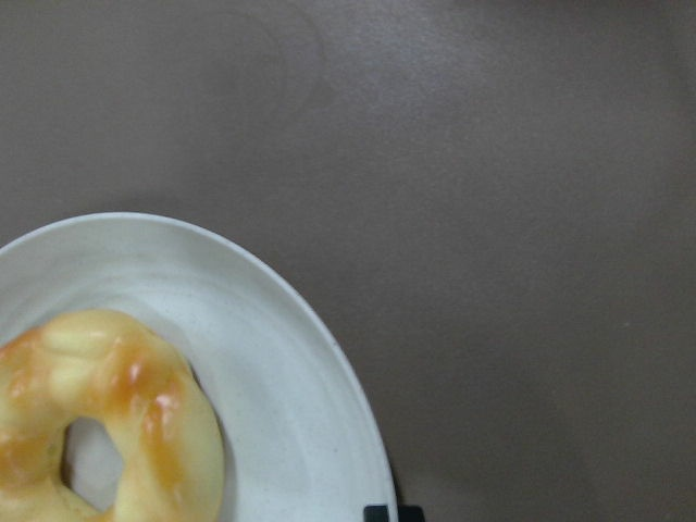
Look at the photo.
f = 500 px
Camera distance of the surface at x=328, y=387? The z-distance from the camera to the surface at x=328, y=387 is 16 cm.
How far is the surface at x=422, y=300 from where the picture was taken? The surface at x=422, y=300 has a depth from the camera of 17 cm.
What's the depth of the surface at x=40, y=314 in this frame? In camera coordinates, the surface at x=40, y=314 has a depth of 18 cm.
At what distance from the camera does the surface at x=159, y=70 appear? The distance between the camera and the surface at x=159, y=70 comes out to 19 cm.
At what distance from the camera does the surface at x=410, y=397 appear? Seen from the camera, the surface at x=410, y=397 lies at a depth of 17 cm.
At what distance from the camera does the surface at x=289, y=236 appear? In this image, the depth of the surface at x=289, y=236 is roughly 18 cm.
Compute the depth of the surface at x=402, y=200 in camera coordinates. Looking through the camera, the surface at x=402, y=200 is about 17 cm away.
